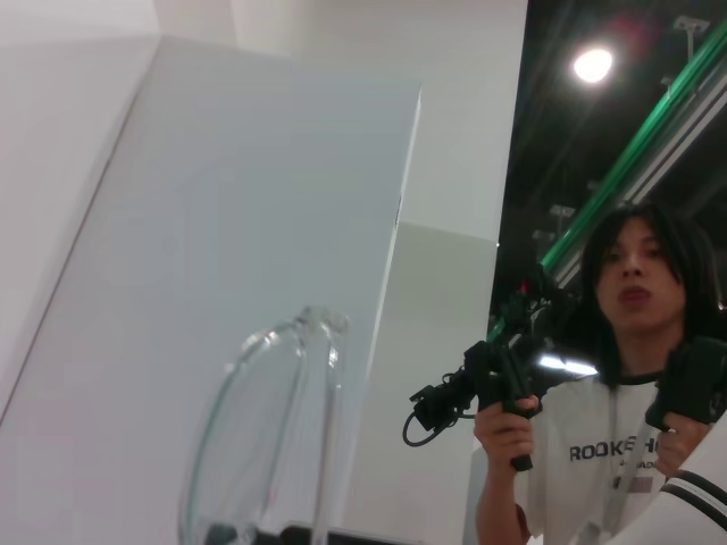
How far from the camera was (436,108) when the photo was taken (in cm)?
223.5

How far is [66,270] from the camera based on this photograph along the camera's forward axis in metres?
0.87

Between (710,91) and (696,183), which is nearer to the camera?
(710,91)

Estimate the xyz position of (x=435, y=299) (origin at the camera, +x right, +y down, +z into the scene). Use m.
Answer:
(0.227, 0.067, 1.976)

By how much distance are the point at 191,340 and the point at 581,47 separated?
10.973 ft

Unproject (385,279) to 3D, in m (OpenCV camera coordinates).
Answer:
(0.039, 0.005, 0.919)

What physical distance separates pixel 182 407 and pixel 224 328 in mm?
106

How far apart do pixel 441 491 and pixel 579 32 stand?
2680mm

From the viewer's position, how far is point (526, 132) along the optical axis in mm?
4285

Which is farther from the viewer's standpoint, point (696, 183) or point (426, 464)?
point (696, 183)

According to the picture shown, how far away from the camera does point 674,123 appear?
3115mm

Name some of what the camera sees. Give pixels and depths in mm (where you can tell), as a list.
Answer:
- person (631, 376): 1149 mm
- lens (256, 444)

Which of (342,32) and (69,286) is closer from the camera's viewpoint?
(69,286)

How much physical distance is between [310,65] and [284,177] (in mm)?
196

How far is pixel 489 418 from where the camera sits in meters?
0.95

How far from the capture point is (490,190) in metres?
2.13

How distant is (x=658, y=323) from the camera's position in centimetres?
112.8

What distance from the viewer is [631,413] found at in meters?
1.11
